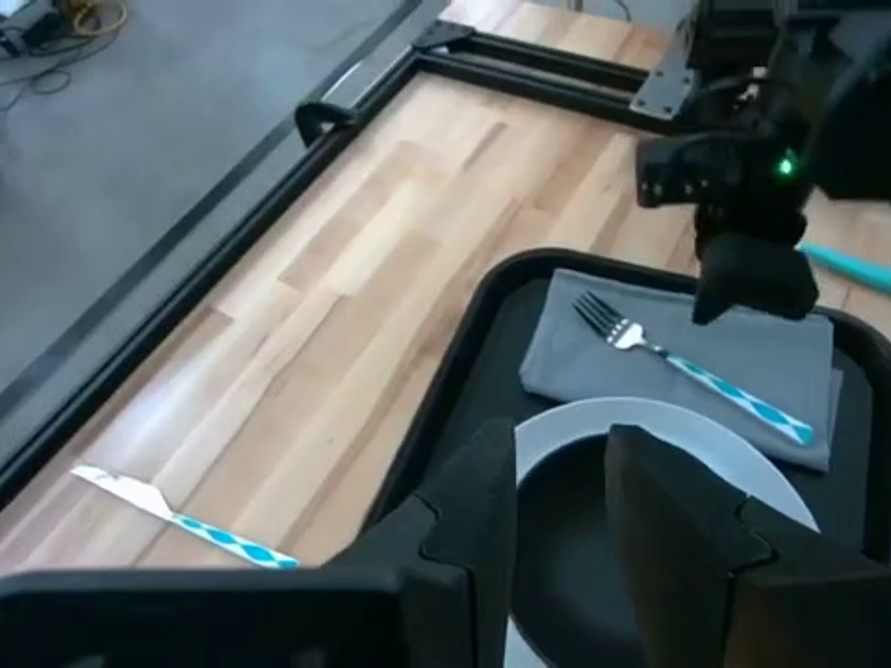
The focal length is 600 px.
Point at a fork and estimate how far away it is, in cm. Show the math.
Position in the image: (619, 331)
Edge pixels: (574, 302), (809, 446)
Span in the image = √((809 - 574)² + (446 - 302)²) = 276 px
True span ≈ 21.5 cm
Depth = focal length × true span / span in the image = 600 × 21.5 / 276 = 46.7 cm
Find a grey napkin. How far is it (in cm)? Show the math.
Position in the image: (763, 351)
Edge pixels: (541, 318), (837, 398)
Span in the image = √((837 - 541)² + (398 - 318)²) = 307 px
True span ≈ 24.1 cm
Depth = focal length × true span / span in the image = 600 × 24.1 / 307 = 47.1 cm
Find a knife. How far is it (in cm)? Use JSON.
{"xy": [140, 492], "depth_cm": 48.6}
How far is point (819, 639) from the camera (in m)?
0.05
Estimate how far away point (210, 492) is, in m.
0.48
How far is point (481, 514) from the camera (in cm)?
6.9
